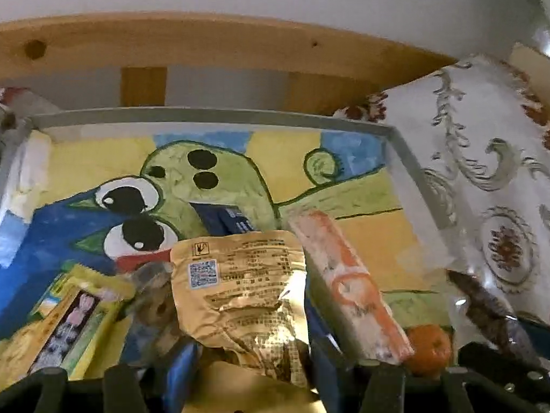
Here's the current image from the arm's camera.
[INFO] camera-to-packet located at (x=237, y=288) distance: 14.7cm
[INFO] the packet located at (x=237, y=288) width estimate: 4.6cm
